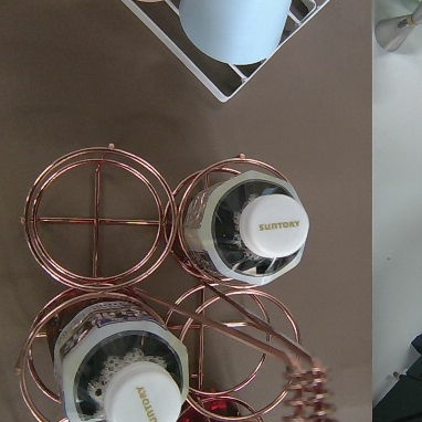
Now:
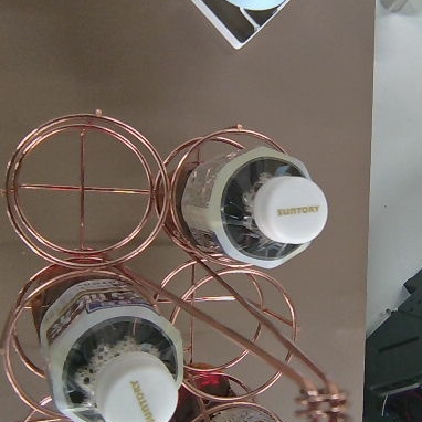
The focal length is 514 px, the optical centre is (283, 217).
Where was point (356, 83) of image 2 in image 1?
[353, 133]
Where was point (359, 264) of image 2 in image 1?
[363, 331]
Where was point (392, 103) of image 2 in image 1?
[393, 147]
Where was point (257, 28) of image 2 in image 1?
[245, 79]
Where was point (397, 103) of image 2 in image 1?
[397, 147]
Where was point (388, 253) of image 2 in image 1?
[393, 309]
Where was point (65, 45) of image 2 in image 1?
[29, 106]
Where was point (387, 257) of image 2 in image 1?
[392, 314]
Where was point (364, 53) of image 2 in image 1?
[361, 100]
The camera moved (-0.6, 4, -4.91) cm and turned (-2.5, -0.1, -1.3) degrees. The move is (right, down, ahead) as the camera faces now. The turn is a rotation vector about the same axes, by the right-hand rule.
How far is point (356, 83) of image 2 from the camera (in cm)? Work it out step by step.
In image 1: (353, 133)
Lens distortion: small
Corrected for the turn = (353, 133) rotated by (2.5, 0.1, 1.3) degrees = (357, 111)
Disparity in y = 111 − 83 = 28 px
Pixels from centre = 111 − 217 = -106 px
Depth = (focal length × move down − pixels from centre × move ahead) / disparity = (514 × 4 − (-106) × (-4.91)) / 28 = (2056 − 520.46) / 28 = 1535.54 / 28 = 54.8 cm
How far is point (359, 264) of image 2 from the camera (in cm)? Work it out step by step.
In image 1: (363, 331)
Lens distortion: small
Corrected for the turn = (363, 331) rotated by (2.5, 0.1, 1.3) degrees = (361, 309)
Disparity in y = 309 − 264 = 45 px
Pixels from centre = 309 − 217 = 92 px
Depth = (focal length × move down − pixels from centre × move ahead) / disparity = (514 × 4 − 92 × (-4.91)) / 45 = (2056 − (-451.72)) / 45 = 2507.72 / 45 = 55.7 cm
